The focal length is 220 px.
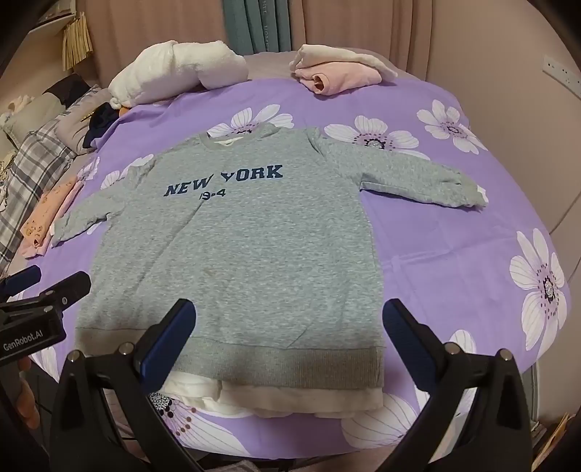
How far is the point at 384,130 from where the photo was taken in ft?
1.469

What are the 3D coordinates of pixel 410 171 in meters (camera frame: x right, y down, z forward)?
(0.213, -0.118, 0.345)

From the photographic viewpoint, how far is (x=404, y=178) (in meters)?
0.334

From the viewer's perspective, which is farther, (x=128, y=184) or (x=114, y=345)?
(x=128, y=184)

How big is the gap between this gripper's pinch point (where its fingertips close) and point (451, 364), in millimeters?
94

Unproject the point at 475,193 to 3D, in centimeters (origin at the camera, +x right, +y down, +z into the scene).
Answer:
(32.4, -7.8, 28.8)

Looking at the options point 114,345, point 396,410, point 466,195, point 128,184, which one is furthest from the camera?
point 128,184

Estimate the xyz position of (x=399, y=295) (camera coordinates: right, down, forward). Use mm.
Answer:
(119, 63, 219)

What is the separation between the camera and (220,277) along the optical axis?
0.795 ft

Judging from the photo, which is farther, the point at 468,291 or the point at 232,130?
the point at 232,130

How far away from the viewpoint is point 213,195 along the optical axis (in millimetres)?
328

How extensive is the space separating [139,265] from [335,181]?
12.24 inches

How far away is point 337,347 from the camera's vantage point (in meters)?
0.186

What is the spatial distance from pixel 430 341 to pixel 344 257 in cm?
18.2

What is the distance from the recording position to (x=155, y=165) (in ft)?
1.366

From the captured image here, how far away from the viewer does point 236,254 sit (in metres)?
0.262

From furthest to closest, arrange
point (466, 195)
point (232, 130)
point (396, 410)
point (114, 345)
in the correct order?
1. point (232, 130)
2. point (466, 195)
3. point (114, 345)
4. point (396, 410)

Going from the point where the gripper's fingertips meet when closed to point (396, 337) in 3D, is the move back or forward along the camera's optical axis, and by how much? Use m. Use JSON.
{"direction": "back", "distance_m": 0.041}

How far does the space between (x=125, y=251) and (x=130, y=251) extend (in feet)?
0.045

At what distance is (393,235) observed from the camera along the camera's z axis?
267 mm

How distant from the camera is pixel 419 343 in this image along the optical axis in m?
0.068

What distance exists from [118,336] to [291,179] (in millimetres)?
335

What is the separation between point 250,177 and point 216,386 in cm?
30.2

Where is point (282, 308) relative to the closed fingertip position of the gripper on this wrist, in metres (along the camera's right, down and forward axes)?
(-0.011, 0.036, 0.092)

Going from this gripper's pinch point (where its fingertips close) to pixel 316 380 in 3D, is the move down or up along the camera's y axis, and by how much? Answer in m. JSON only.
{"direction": "down", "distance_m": 0.089}

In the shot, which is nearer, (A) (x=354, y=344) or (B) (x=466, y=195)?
(A) (x=354, y=344)

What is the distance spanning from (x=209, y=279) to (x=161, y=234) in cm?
12.4
